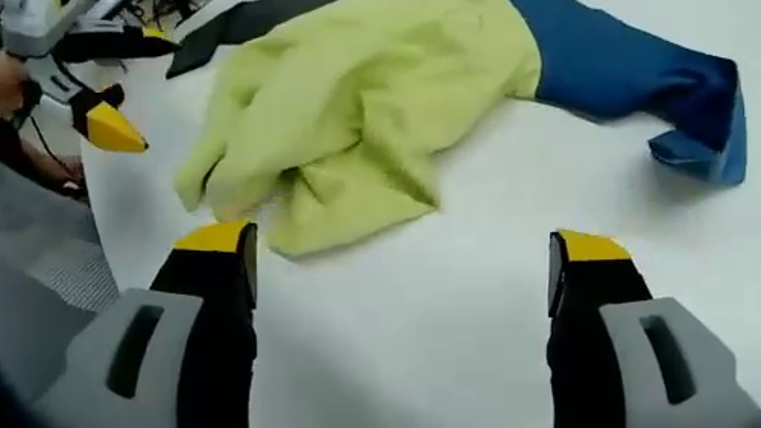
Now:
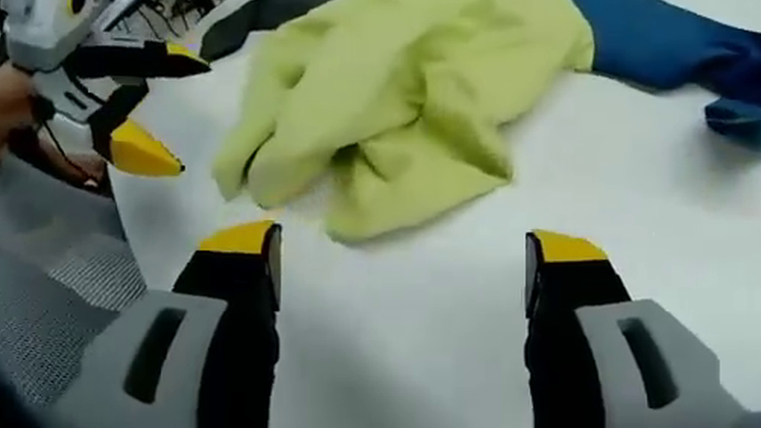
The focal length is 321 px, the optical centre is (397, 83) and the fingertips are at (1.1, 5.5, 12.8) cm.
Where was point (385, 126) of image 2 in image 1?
[325, 151]
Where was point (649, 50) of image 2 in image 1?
[599, 78]
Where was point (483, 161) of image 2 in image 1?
[413, 189]
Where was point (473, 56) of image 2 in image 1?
[412, 85]
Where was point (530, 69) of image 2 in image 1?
[469, 96]
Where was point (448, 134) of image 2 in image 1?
[383, 161]
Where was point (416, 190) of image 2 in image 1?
[349, 213]
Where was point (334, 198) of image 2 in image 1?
[279, 216]
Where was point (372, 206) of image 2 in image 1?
[309, 226]
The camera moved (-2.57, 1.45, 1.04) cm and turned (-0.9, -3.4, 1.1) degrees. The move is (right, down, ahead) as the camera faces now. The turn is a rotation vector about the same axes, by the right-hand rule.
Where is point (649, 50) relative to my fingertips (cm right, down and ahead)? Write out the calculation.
Match in image 1: (599, 78)
Lens distortion: too large to triangulate
Estimated depth ≈ 18.5 cm
Right of the camera ≈ 18.8 cm
Down from the camera ≈ -2.4 cm
From the fingertips = (right, down, depth) − fingertips = (18.8, -2.4, 18.5) − (1.1, 5.5, 12.8) = (17.7, -7.9, 5.7) cm
Would the fingertips close on that exact spot? no
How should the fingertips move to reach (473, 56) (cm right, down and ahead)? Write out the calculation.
Match in image 1: (412, 85)
Lens distortion: small
Without the rotation = (412, 85) rotated by (0.9, 3.4, -1.1) degrees = (431, 79)
Disparity in x = 431 − 473 = -42 px
Pixels from centre = 431 − 397 = 34 px
Depth = (focal length × move right − pixels from centre × move ahead) / disparity = (321 × (-2.57) − 34 × 1.04) / (-42) = (-824.97 − 35.36) / (-42) = -860.33 / (-42) = 20.5 cm
Right of the camera = (x − centre x) × depth / focal length = (473 − 397) × 20.5 / 321 = 4.9 cm
Down from the camera = (y − centre y) × depth / focal length = (56 − 83) × 20.5 / 321 = -1.7 cm
From the fingertips = (right, down, depth) − fingertips = (4.9, -1.7, 20.5) − (1.1, 5.5, 12.8) = (3.8, -7.2, 7.7) cm
Would the fingertips close on that exact spot? no
